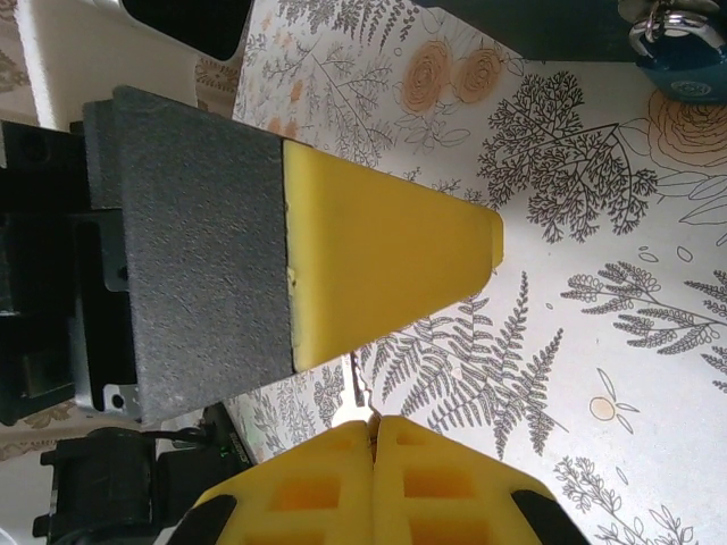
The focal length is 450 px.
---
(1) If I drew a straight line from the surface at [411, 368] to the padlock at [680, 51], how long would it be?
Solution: My estimate is 17.2 cm.
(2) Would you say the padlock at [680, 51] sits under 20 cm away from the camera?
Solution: Yes
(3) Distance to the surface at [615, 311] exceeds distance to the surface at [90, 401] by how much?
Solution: 6.3 cm farther.
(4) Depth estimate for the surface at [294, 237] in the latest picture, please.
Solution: I'd estimate 6.5 cm.
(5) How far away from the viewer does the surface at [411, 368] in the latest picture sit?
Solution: Roughly 23.5 cm.
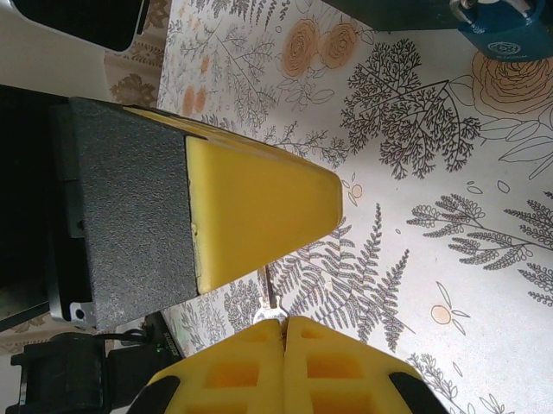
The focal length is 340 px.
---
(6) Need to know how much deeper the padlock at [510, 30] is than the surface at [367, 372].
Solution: 4.1 cm, approximately.
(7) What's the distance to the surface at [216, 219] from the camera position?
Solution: Somewhere near 7.4 cm.
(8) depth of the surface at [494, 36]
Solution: 11.0 cm, roughly.
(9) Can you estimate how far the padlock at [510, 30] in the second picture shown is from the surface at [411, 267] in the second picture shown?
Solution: I get 9.8 cm.
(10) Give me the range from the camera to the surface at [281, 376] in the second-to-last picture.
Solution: 6.9 cm or so.
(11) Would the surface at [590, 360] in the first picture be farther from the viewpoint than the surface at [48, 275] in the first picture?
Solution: Yes
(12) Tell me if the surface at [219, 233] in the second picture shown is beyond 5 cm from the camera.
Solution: Yes
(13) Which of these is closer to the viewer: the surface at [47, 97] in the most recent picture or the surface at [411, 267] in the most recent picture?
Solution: It looks like the surface at [47, 97] in the most recent picture is nearer.
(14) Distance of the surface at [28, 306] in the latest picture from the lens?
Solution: Maybe 9.4 cm.
